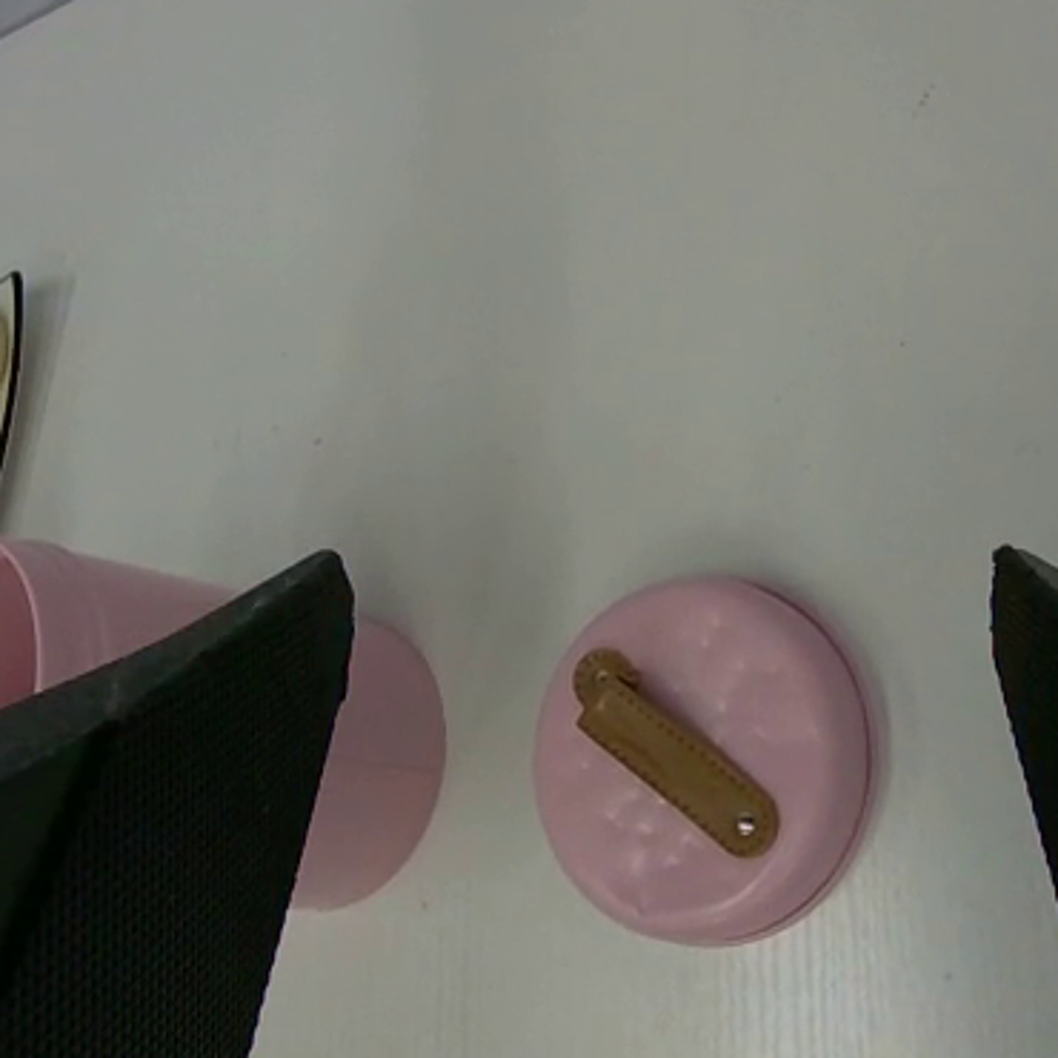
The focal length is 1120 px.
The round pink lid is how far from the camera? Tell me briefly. Roughly 0.323 m from the viewpoint.
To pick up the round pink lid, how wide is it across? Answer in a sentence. I'd put it at 0.103 m.
